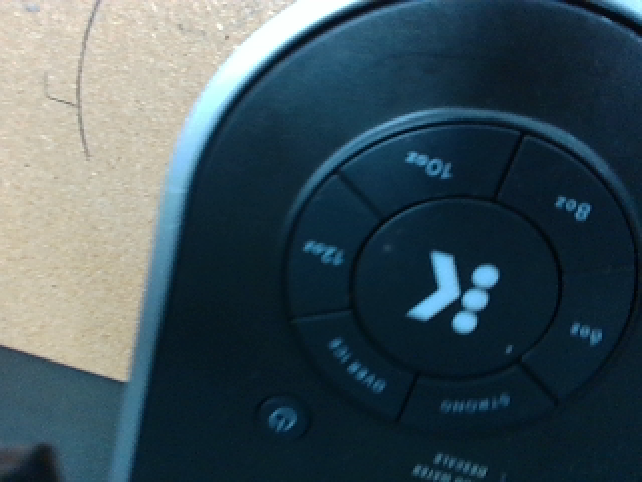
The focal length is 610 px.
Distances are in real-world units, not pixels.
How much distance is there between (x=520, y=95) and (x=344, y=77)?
0.098ft

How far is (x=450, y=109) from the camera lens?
0.106 metres

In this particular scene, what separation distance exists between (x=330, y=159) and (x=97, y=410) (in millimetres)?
463

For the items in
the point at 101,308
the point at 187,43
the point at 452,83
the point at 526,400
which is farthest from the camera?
the point at 101,308

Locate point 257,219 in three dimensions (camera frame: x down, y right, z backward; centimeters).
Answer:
(-0.4, -1.4, -11.8)

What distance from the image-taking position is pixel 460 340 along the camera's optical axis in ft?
0.399

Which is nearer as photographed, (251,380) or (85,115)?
(251,380)

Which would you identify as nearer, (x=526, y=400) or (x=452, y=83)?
(x=452, y=83)

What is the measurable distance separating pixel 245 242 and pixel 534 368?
0.062 meters

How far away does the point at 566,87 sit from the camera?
0.335 ft

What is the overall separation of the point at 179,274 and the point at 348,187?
40mm

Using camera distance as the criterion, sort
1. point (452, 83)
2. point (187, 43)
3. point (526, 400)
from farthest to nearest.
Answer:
point (187, 43), point (526, 400), point (452, 83)

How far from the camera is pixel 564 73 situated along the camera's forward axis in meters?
0.101

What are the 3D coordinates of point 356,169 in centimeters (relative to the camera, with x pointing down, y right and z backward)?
(-1.3, 0.4, -11.1)

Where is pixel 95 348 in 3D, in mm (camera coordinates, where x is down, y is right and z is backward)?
(92, -201, -527)

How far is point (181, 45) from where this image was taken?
16.31 inches

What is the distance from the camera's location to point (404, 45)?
10.3 centimetres

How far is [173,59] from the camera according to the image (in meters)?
0.419

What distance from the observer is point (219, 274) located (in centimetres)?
12.4

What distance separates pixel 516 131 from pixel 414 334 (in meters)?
0.044

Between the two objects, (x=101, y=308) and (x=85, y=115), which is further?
(x=101, y=308)

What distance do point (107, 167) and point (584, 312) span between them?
0.408 meters

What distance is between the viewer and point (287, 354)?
0.424 ft
